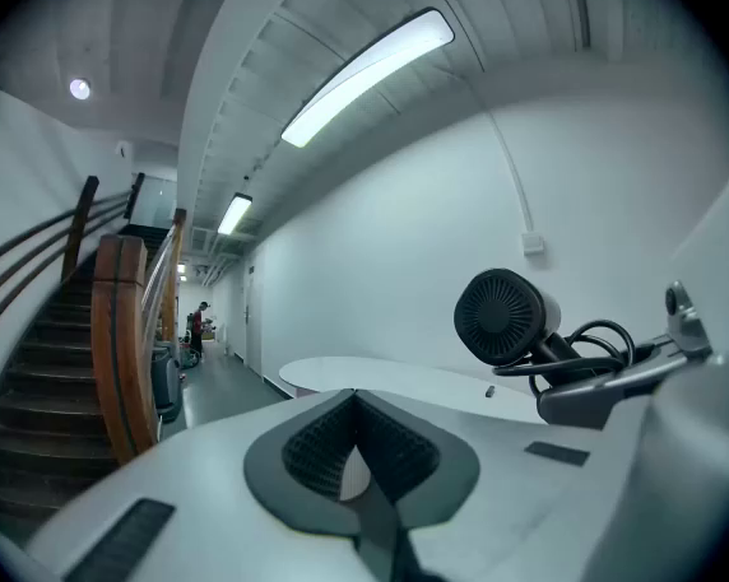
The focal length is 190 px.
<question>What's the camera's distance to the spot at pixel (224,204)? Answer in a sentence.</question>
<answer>From the viewpoint of this photo, the spot at pixel (224,204) is 2.415 meters away.</answer>
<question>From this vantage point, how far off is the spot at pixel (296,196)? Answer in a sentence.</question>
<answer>The estimated depth of the spot at pixel (296,196) from the camera is 2.320 meters.</answer>
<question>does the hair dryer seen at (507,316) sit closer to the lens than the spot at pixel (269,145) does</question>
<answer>yes</answer>
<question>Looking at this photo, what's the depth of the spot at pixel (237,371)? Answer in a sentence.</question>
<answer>The z-distance from the camera to the spot at pixel (237,371) is 3.160 meters.</answer>
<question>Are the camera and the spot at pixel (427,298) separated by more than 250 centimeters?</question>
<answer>no</answer>
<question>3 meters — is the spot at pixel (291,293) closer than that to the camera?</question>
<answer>yes</answer>
